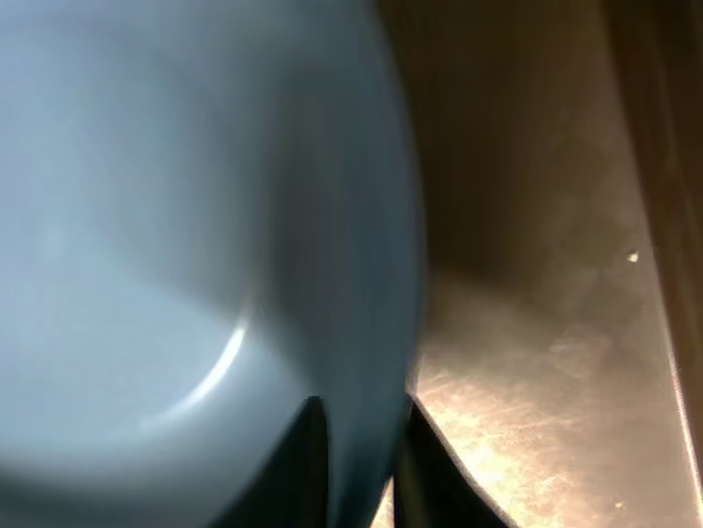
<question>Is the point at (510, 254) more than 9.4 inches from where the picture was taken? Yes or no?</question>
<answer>no</answer>
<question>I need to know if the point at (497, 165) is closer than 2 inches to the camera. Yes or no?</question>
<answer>no</answer>
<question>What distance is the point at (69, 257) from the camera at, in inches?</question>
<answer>about 5.0 inches</answer>
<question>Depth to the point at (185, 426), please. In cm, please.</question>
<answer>about 12.6 centimeters</answer>
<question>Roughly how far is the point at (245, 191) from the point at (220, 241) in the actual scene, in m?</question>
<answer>about 0.014 meters</answer>
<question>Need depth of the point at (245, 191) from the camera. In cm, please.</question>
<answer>about 11.8 centimeters</answer>
